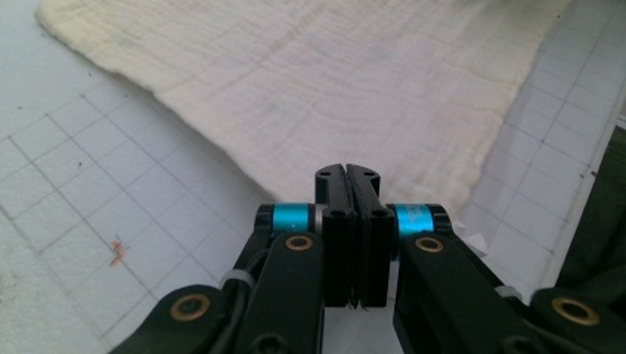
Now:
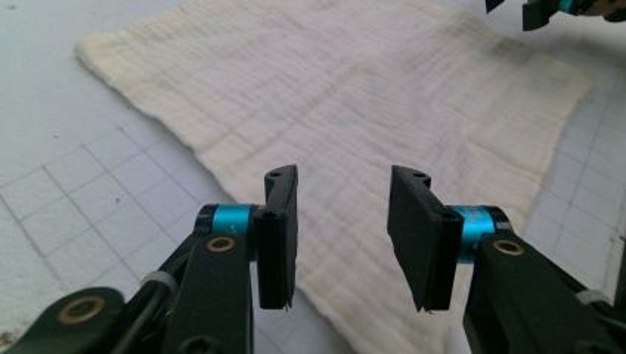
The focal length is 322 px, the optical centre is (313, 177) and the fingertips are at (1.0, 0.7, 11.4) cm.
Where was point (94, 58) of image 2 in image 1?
[54, 22]
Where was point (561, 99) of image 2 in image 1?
[542, 15]
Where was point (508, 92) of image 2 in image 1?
[485, 13]
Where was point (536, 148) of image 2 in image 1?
[512, 64]
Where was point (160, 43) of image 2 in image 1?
[119, 2]
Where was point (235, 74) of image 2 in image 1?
[196, 26]
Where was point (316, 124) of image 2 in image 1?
[278, 67]
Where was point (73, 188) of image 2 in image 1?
[37, 155]
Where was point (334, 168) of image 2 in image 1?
[295, 104]
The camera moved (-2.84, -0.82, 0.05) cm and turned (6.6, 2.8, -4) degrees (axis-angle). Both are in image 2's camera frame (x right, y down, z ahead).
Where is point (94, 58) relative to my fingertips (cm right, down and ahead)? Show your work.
Same point in image 1: (54, 22)
Lens distortion: small
Corrected for the turn = (54, 22) rotated by (-6.6, -2.8, 4) degrees = (52, 43)
Shift in x = 52 − 94 = -42 px
Pixels from centre = 52 − 313 = -261 px
Depth = (focal length × move right − pixels from centre × move ahead) ÷ shift = (322 × (-2.84) − (-261) × 0.05) ÷ (-42) = (-914.48 − (-13.05)) ÷ (-42) = -901.43 ÷ (-42) = 21.5 cm
Right of the camera ≈ -14.8 cm
Down from the camera ≈ -8.0 cm
From the fingertips = (right, down, depth) − fingertips = (-14.8, -8.0, 21.5) − (1.0, 0.7, 11.4) = (-15.8, -8.7, 10.1) cm
Between the fingers? no
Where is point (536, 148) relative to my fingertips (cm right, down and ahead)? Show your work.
Same point in image 1: (512, 64)
Lens distortion: small
Corrected for the turn = (512, 64) rotated by (-6.6, -2.8, 4) degrees = (491, 119)
Shift in x = 491 − 536 = -45 px
Pixels from centre = 491 − 313 = 178 px
Depth = (focal length × move right − pixels from centre × move ahead) ÷ shift = (322 × (-2.84) − 178 × 0.05) ÷ (-45) = (-914.48 − 8.9) ÷ (-45) = -923.38 ÷ (-45) = 20.5 cm
Right of the camera ≈ 14.4 cm
Down from the camera ≈ -1.9 cm
From the fingertips = (right, down, depth) − fingertips = (14.4, -1.9, 20.5) − (1.0, 0.7, 11.4) = (13.4, -2.6, 9.1) cm
Between the fingers? no
